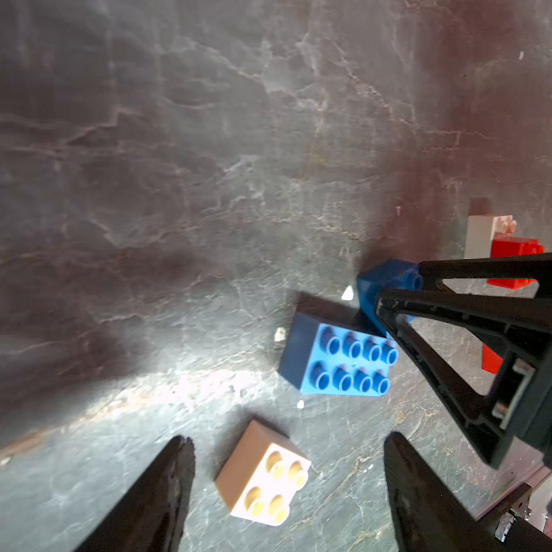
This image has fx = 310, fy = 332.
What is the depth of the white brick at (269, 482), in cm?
14.9
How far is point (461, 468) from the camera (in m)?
0.324
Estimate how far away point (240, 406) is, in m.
0.148
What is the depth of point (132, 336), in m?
0.115
